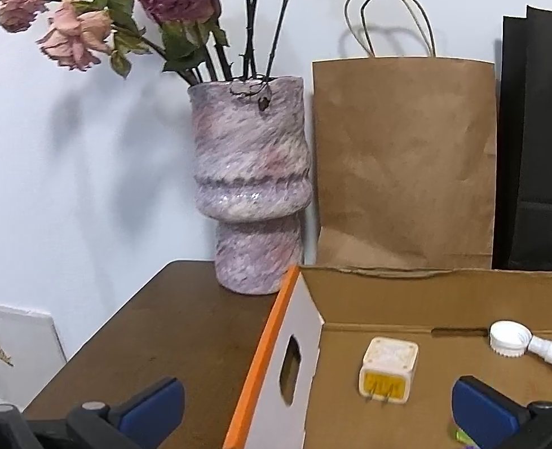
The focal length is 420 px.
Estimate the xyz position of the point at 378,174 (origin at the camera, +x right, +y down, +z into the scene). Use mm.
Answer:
(114, -58, 466)

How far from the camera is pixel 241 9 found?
0.504 m

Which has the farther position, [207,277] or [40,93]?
[40,93]

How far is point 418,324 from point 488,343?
7.5 cm

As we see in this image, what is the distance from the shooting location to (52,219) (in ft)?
2.317

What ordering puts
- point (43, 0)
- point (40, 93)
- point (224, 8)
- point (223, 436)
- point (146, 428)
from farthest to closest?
point (40, 93)
point (224, 8)
point (43, 0)
point (223, 436)
point (146, 428)

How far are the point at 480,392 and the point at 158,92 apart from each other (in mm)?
577

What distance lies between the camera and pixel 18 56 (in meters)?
0.617

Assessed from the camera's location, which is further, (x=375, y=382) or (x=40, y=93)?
(x=40, y=93)

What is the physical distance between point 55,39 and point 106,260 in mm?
448

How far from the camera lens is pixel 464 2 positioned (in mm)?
427

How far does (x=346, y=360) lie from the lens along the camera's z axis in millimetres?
363

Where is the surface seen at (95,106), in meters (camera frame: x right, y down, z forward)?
(-0.289, -0.193, 0.610)

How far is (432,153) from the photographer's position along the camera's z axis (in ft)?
1.431

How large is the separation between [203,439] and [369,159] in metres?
0.339

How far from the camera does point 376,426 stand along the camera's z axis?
28.3cm

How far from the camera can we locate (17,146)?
67.7 cm

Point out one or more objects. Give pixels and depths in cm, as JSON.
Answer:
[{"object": "cube charger", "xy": [387, 370], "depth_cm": 29.8}, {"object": "table", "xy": [164, 346], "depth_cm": 40.8}]
